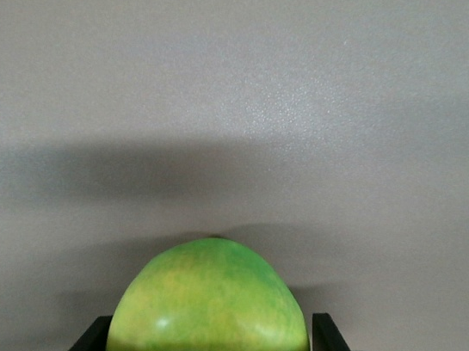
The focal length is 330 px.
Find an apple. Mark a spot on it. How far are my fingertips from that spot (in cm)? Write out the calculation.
Where the fingertips would meet: pixel (215, 321), depth ≈ 16.4 cm
Apple: pixel (209, 329), depth ≈ 11.0 cm
Forward = object depth - fingertip depth = 11.0 - 16.4 = -5.4 cm
Right of the fingertips ≈ 0.2 cm
Down from the fingertips ≈ -1.7 cm
Total distance = √(forward² + right² + down²) = √((-5.4)² + 0.2² + (-1.7)²) = 5.7 cm
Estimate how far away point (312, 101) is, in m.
0.162
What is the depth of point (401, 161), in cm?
17.1
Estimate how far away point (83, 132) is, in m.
0.158
